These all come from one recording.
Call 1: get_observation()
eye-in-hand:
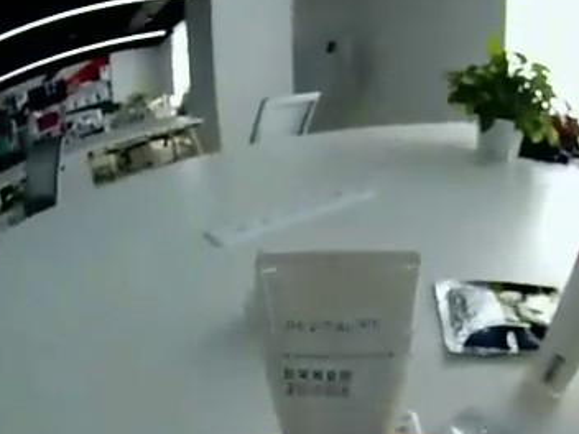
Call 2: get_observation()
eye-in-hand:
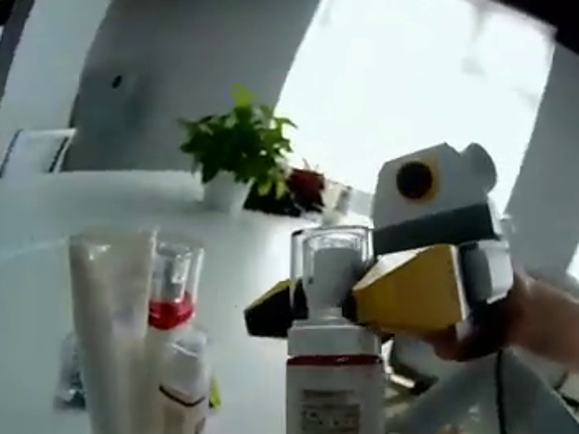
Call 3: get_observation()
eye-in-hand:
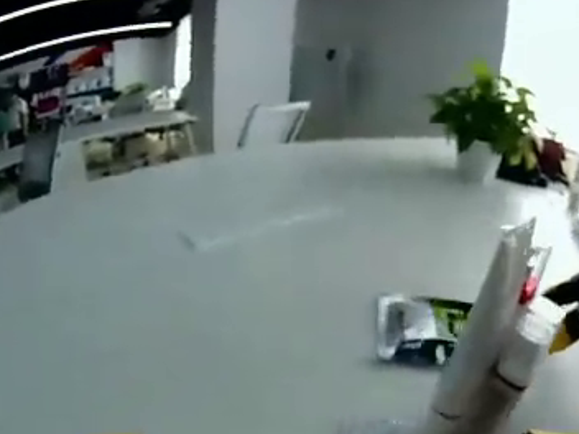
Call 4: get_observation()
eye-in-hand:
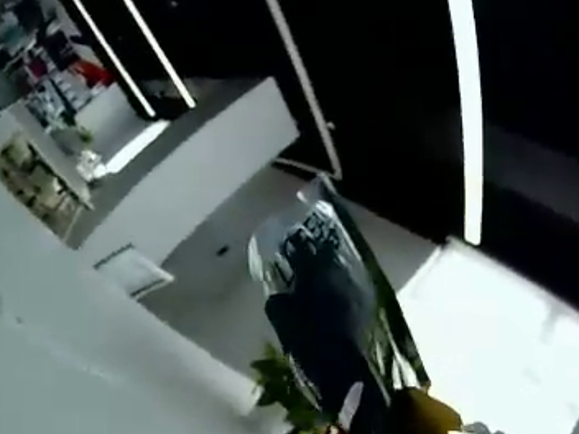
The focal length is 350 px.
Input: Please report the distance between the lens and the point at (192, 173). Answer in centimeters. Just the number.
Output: 279.8
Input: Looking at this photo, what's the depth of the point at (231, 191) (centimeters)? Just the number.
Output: 310.2
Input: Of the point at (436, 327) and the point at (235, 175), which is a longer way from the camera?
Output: point at (235, 175)
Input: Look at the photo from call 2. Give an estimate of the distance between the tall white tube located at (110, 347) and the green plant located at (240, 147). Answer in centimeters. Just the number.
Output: 89.9
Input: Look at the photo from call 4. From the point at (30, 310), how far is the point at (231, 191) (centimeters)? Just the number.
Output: 266.5
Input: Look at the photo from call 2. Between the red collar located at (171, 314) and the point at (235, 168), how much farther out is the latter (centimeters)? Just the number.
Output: 78.4
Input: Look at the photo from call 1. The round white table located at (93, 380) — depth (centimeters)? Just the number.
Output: 25.5
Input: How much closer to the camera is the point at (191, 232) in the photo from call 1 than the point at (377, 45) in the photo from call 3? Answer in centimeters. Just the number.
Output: 211.8
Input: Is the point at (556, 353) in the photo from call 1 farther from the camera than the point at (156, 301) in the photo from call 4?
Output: No.
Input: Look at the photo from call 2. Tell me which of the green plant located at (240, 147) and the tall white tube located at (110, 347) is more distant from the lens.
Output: green plant
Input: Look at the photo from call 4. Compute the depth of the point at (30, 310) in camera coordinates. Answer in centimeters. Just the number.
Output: 46.3
